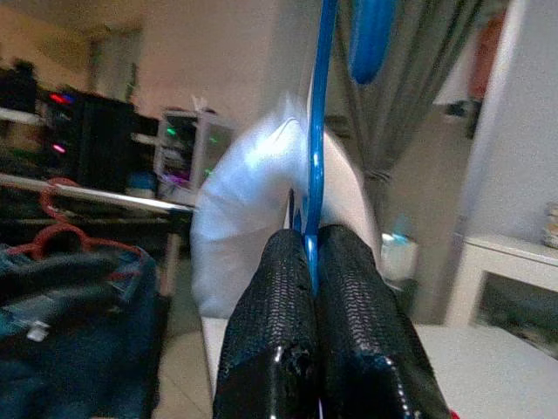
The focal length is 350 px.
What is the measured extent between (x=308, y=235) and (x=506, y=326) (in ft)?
3.746

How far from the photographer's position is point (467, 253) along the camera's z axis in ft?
3.356

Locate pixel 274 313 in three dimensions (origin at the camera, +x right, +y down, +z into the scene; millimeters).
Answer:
(-1, 18, 60)

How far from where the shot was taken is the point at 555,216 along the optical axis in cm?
116.2

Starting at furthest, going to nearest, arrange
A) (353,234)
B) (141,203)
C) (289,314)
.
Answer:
(141,203) > (353,234) > (289,314)

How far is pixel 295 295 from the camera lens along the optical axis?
0.208 feet

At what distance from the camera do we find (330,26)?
0.259ft

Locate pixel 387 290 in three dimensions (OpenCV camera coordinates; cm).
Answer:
(2.1, 1.6, 6.7)

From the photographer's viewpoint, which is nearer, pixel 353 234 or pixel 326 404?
pixel 326 404

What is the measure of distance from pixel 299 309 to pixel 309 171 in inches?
1.60

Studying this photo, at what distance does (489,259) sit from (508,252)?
5.1 cm

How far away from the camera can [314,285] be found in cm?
7.6

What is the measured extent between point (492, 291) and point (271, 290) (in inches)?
44.79

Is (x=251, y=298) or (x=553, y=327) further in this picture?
(x=553, y=327)

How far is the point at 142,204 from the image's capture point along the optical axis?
68.7cm

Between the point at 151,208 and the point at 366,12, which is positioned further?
the point at 151,208

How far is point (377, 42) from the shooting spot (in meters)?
0.071

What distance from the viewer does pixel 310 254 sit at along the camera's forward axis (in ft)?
0.274

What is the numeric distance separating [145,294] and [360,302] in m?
0.819

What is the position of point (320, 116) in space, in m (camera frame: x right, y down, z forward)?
(0.011, -0.023, 0.090)

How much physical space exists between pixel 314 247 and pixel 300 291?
23 mm

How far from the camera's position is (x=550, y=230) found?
1.151 m

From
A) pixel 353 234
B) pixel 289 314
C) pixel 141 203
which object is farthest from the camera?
pixel 141 203
